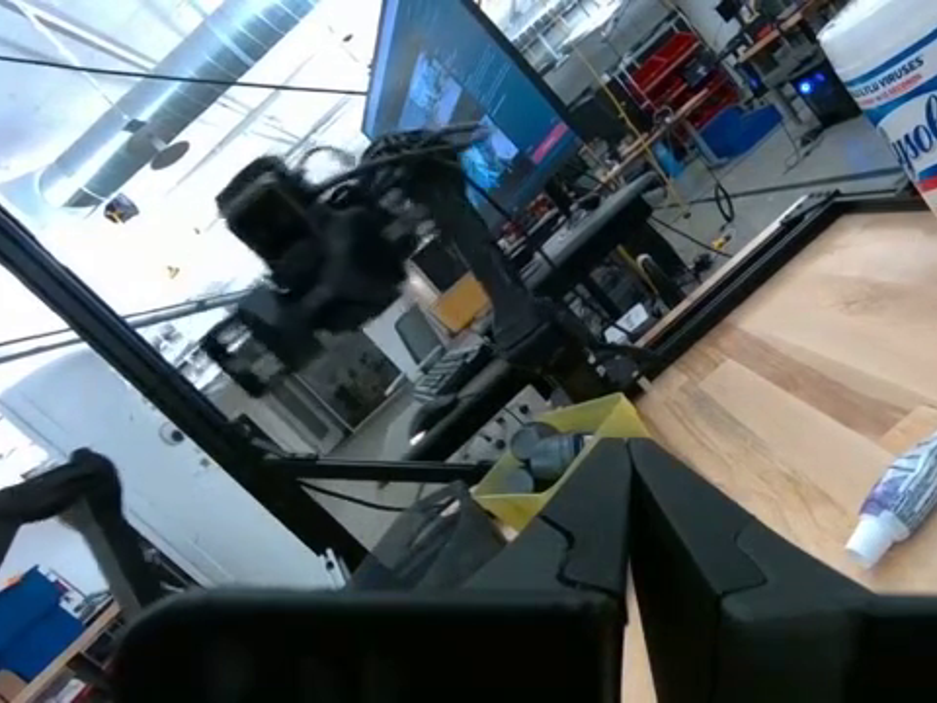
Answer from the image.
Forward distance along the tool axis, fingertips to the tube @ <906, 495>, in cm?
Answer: 18.0 centimeters
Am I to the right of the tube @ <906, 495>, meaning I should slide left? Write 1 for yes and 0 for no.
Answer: 0
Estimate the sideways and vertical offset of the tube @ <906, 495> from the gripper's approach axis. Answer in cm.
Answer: 16.3 centimeters right, then 12.4 centimeters down
